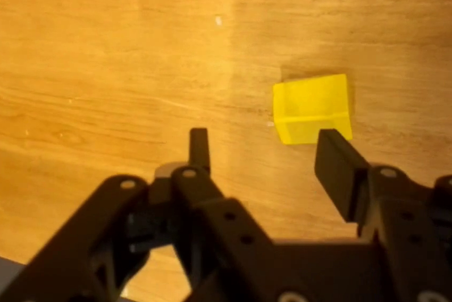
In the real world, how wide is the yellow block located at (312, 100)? 0.045 m
